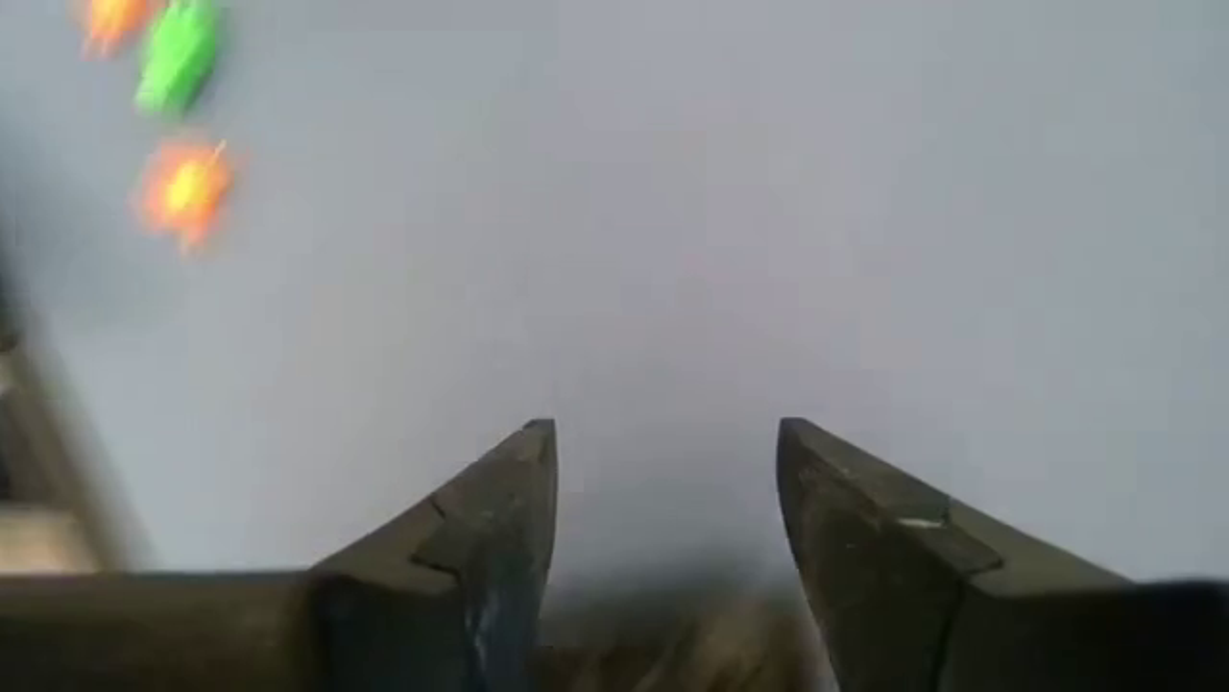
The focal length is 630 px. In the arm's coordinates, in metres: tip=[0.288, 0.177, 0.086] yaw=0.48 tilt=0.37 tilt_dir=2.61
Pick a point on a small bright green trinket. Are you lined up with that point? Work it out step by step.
Small bright green trinket: at (181, 41)
Spot straight below the gripper: (705, 387)
Error right in the image ≈ -0.184 m
Error up in the image ≈ 0.118 m
Image right, in the arm's axes = (cos(yaw), sin(yaw)) = (cos(0.48), sin(0.48)) = (0.887, 0.462)
Image up, in the arm's axes = (-sin(yaw), cos(yaw)) = (-0.462, 0.887)
Move = error right × image right + error up × image up = -0.184 × (0.887, 0.462) + 0.118 × (-0.462, 0.887) = (-0.218, 0.020) m
Goal = tip + move = (0.288, 0.177) + (-0.218, 0.020) = (0.070, 0.197) m
Distance to move = √((-0.218)² + 0.020²) = 0.219 m
Lined up (within 0.02 m)? 0.219 ≥ 0.02, so no
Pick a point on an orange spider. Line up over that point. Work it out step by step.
Orange spider: at (189, 173)
Spot straight below the gripper: (705, 387)
Error right in the image ≈ -0.188 m
Error up in the image ≈ 0.074 m
Image right, in the arm's axes = (cos(yaw), sin(yaw)) = (cos(0.48), sin(0.48)) = (0.887, 0.462)
Image up, in the arm's axes = (-sin(yaw), cos(yaw)) = (-0.462, 0.887)
Move = error right × image right + error up × image up = -0.188 × (0.887, 0.462) + 0.074 × (-0.462, 0.887) = (-0.201, -0.021) m
Goal = tip + move = (0.288, 0.177) + (-0.201, -0.021) = (0.087, 0.156) m
Distance to move = √((-0.201)² + (-0.021)²) = 0.202 m
Lined up before the move (within 0.02 m)? 0.202 ≥ 0.02, so no
